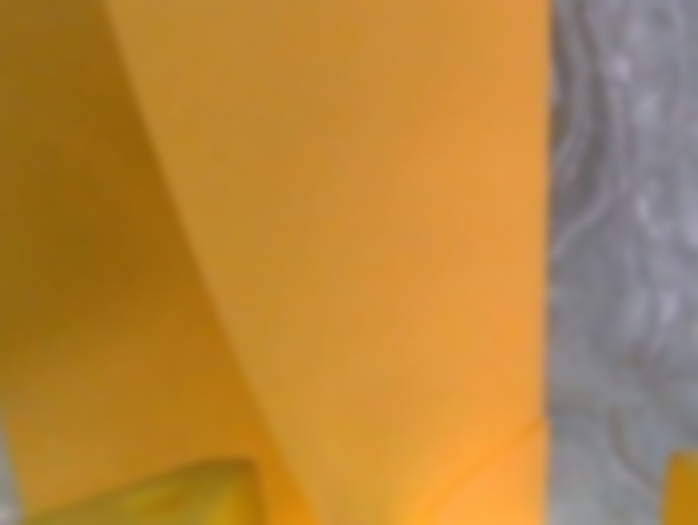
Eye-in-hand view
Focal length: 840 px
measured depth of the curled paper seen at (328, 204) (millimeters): 126
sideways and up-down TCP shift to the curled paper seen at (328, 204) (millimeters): 19 to the left, 14 up
